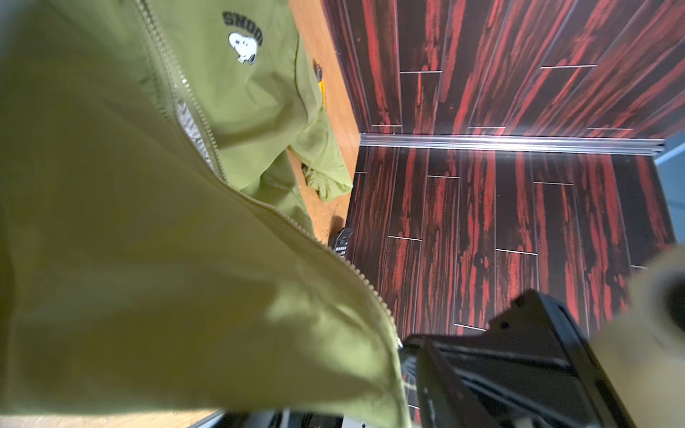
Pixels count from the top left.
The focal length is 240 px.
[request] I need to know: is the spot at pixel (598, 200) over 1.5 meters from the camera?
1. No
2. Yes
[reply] 1
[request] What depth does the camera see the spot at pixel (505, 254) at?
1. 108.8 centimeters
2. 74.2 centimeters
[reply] 2
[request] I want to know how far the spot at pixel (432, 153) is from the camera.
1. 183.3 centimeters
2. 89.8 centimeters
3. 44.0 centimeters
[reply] 2
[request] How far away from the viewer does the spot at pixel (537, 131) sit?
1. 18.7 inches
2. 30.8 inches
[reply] 2
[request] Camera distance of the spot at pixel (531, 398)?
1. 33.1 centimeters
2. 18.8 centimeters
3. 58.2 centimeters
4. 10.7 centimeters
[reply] 4
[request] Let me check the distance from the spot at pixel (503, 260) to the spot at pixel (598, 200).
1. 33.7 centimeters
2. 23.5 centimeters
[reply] 1
